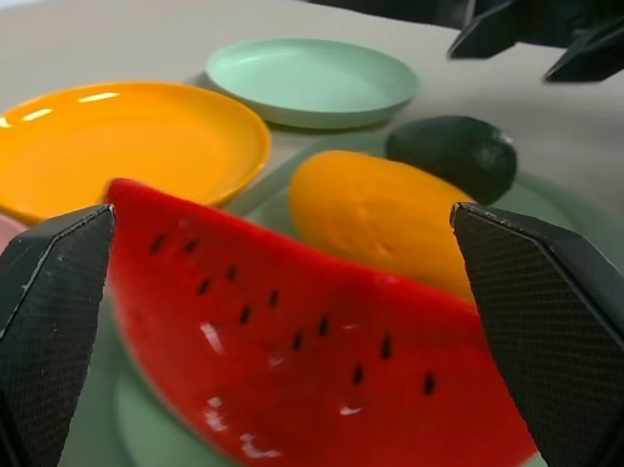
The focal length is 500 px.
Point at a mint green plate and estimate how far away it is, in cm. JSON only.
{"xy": [303, 82], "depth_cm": 49.5}
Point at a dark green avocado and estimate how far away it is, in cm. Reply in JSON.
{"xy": [461, 150], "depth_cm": 27.0}
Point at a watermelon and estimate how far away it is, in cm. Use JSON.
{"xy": [313, 364], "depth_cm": 14.6}
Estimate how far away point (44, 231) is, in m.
0.08
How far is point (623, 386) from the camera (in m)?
0.06
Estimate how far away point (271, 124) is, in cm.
41.0
